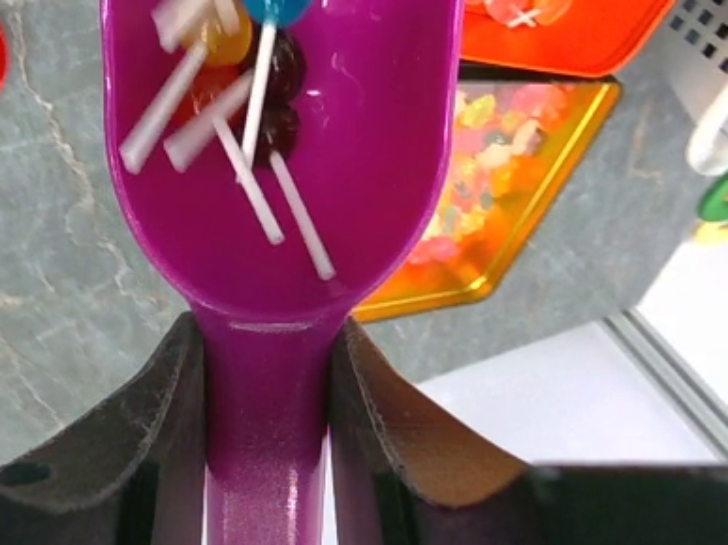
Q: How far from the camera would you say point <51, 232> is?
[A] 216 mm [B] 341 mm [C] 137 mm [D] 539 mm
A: B
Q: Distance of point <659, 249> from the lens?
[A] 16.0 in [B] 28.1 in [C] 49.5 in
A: B
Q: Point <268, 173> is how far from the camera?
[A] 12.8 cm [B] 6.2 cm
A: A
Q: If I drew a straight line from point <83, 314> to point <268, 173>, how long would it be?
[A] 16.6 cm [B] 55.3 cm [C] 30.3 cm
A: C
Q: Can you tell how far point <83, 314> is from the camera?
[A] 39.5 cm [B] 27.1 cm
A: A
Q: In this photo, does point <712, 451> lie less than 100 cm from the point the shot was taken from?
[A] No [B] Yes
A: B
